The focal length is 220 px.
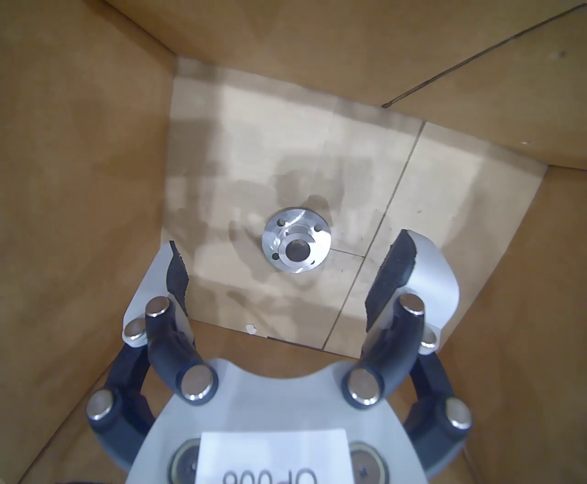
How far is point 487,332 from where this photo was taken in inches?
7.01

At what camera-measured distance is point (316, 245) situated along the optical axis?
0.179 metres

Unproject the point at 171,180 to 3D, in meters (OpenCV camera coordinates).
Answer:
(-0.091, -0.043, 0.173)

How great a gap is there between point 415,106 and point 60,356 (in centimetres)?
24.7

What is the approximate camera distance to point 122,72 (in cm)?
10.3

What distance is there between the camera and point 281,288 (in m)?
0.205

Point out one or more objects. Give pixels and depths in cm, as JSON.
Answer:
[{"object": "cardboard box", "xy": [83, 136], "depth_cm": 9.3}, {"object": "metal flange", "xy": [296, 248], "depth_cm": 17.9}]

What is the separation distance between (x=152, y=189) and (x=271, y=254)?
10.2cm

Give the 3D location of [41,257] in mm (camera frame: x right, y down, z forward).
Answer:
(-103, 9, 86)

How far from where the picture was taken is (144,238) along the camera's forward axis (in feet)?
0.539

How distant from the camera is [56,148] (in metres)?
0.082

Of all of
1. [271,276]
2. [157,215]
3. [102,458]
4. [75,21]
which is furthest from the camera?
[271,276]

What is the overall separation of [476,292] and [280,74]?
246 millimetres

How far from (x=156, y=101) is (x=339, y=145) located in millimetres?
126

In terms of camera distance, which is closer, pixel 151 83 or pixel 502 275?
pixel 151 83

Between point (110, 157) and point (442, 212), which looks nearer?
point (110, 157)

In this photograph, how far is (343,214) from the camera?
0.178 metres

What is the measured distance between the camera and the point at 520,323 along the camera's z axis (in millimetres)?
154
